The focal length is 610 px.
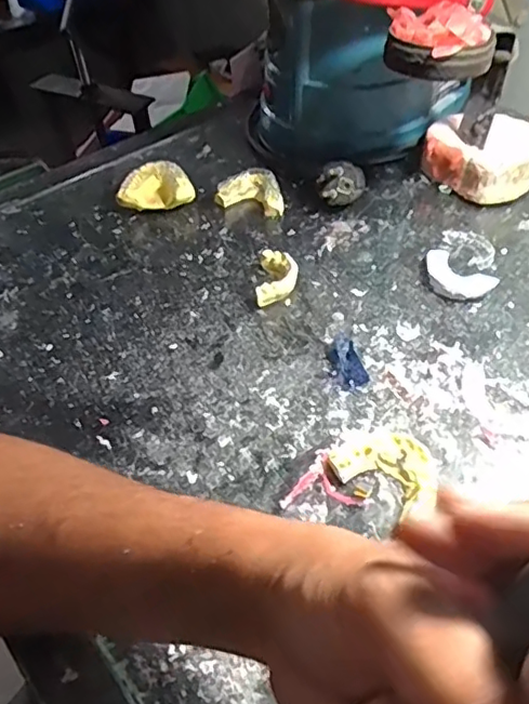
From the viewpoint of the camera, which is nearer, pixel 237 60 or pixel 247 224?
pixel 247 224

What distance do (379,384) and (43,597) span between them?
0.228m

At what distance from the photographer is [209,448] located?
363 mm

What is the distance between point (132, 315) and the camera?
0.444 metres

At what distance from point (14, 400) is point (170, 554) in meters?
0.220

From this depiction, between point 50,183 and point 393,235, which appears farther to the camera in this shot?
point 50,183

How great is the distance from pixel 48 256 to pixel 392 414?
0.305 meters

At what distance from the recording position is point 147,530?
226 mm

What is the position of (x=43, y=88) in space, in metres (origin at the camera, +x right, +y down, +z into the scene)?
(-0.272, -0.325, 0.743)

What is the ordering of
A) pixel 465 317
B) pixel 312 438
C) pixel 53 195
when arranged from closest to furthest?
pixel 312 438 → pixel 465 317 → pixel 53 195

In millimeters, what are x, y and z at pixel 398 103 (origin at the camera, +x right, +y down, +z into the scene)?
(118, -219, 534)

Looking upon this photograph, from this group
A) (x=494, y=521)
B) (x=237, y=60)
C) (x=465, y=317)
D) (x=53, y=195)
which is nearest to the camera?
(x=494, y=521)

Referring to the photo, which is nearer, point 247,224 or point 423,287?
point 423,287

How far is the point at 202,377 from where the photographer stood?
15.73 inches

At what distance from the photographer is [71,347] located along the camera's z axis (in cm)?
42.7

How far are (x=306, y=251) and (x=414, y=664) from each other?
37.5cm

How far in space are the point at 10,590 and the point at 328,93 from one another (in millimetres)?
452

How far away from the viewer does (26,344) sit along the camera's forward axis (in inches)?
16.99

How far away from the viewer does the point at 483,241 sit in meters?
0.481

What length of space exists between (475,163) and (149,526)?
412 millimetres

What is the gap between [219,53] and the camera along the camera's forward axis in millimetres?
877

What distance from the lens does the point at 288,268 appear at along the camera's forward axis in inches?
17.86

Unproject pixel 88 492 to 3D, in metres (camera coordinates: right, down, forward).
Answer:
(-0.071, 0.057, 0.245)
